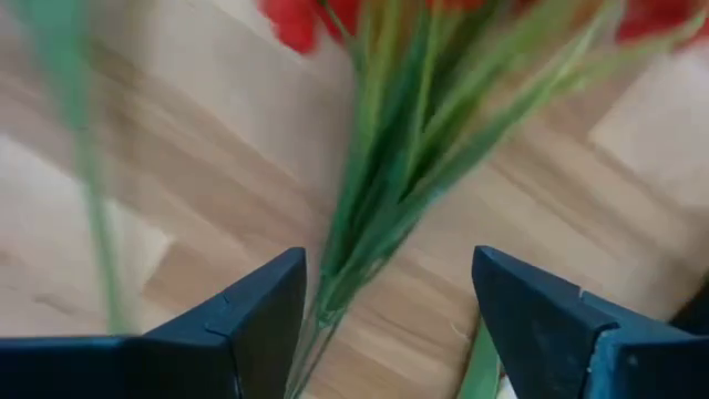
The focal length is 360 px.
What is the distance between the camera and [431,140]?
13.4 cm

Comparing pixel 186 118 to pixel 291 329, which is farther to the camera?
pixel 186 118

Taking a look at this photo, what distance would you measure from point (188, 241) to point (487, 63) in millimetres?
137

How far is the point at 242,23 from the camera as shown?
12.9cm

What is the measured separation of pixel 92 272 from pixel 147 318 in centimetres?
3.1

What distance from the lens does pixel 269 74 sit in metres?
0.133

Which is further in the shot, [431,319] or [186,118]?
[431,319]

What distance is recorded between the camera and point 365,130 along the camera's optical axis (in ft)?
0.441

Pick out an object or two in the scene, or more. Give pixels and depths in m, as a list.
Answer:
- red flower stems (377, 211): 0.141 m

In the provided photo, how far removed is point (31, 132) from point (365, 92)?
130 mm

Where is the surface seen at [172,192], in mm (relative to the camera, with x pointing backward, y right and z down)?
(-144, -76, -3)

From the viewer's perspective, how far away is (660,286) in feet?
0.519

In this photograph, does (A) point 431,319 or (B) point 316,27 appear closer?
(B) point 316,27

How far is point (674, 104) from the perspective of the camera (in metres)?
0.138

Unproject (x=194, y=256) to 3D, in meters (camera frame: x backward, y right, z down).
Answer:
(-0.152, -0.071, 0.025)

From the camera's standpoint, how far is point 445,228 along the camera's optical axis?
15.0 centimetres

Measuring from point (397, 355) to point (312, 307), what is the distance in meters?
0.046

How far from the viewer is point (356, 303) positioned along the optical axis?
0.520 ft
